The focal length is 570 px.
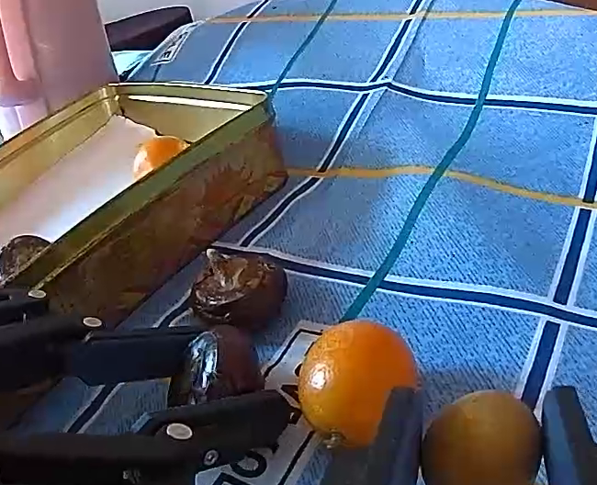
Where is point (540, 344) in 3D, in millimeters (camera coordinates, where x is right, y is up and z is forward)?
(85, -37, 184)

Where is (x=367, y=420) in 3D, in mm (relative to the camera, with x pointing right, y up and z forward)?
(18, -51, 158)

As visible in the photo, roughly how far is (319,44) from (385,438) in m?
0.37

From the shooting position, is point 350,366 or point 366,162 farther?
point 366,162

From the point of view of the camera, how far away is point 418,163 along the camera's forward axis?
0.29 metres

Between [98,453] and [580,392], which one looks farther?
[580,392]

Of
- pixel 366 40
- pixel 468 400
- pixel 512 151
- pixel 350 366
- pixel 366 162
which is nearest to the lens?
pixel 468 400

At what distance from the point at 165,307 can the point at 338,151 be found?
0.14m

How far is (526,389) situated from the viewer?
6.75 inches

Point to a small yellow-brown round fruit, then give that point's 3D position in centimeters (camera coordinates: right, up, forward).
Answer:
[480,455], at (3.4, -4.3, 10.2)

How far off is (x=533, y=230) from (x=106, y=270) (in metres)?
0.19

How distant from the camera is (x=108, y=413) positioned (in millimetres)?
208

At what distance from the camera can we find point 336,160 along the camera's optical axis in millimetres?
330

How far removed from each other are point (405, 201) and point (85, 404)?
175 millimetres

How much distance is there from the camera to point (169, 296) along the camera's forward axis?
26.4 cm

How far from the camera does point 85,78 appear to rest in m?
0.50

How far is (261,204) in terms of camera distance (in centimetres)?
31.7

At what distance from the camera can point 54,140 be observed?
0.40 m
